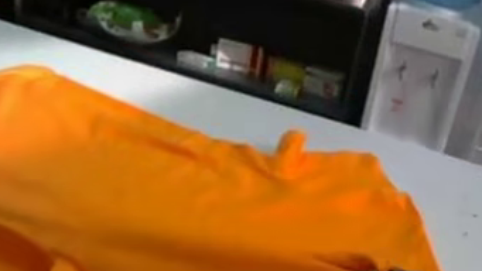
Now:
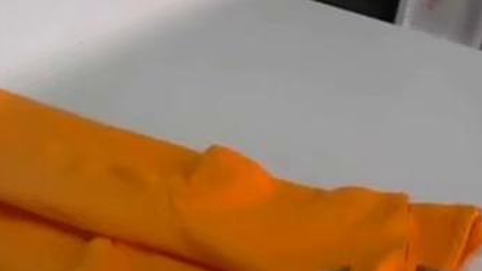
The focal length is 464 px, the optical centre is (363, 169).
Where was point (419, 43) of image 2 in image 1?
[380, 146]
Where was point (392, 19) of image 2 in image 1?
[357, 122]
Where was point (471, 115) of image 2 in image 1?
[435, 222]
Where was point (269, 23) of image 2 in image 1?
[223, 124]
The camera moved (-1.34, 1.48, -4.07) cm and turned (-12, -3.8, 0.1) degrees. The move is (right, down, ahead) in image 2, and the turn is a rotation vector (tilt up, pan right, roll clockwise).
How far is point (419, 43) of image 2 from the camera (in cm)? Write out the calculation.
Match in image 1: (380, 146)
Lens distortion: small
With the camera's turn undone = (380, 146) rotated by (12, 3.8, -0.1) degrees = (412, 46)
Disparity in x = 412 - 419 = -7 px, too small to triangulate
Depth by eye ≈ 61.8 cm
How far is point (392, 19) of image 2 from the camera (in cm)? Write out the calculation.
Match in image 1: (357, 122)
Lens distortion: small
With the camera's turn undone = (357, 122) rotated by (12, 3.8, -0.1) degrees = (388, 20)
Disparity in x = 388 - 392 = -4 px, too small to triangulate
Depth by eye ≈ 174.0 cm
